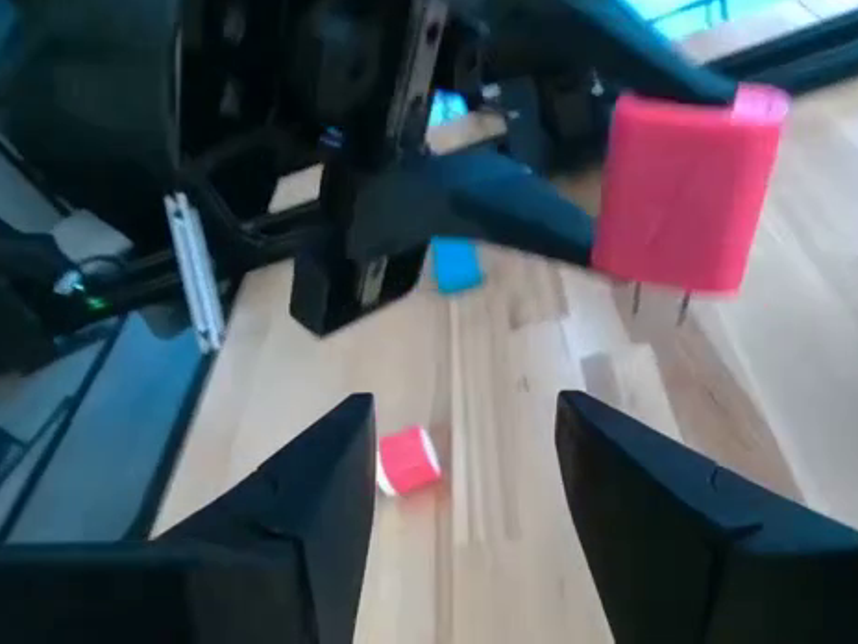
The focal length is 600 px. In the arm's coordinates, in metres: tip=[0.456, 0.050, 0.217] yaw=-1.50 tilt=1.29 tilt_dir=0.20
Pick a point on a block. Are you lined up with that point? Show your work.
Block: at (686, 182)
Spot straight below the gripper: below the image
Error right in the image ≈ 0.050 m
Error up in the image ≈ 0.038 m
Image right, in the arm's axes = (cos(yaw), sin(yaw)) = (cos(-1.50), sin(-1.50)) = (0.071, -0.997)
Image up, in the arm's axes = (-sin(yaw), cos(yaw)) = (0.997, 0.071)
Move = error right × image right + error up × image up = 0.050 × (0.071, -0.997) + 0.038 × (0.997, 0.071) = (0.041, -0.047) m
Target = tip + move = (0.456, 0.050) + (0.041, -0.047) = (0.497, 0.003) m
Length of the move = √(0.041² + (-0.047)²) = 0.062 m
Lined up (within 0.02 m)? 0.062 ≥ 0.02, so no
